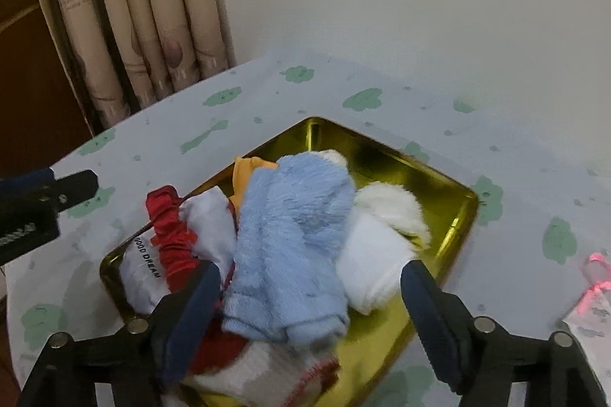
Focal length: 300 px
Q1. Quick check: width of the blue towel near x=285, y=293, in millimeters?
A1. It's about 57 millimeters across.

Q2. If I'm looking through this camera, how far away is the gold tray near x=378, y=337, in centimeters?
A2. Estimated at 17.9 centimeters.

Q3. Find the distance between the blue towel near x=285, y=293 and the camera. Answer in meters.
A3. Roughly 0.134 meters.

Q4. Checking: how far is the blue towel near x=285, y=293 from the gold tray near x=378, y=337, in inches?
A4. ~3.5 inches

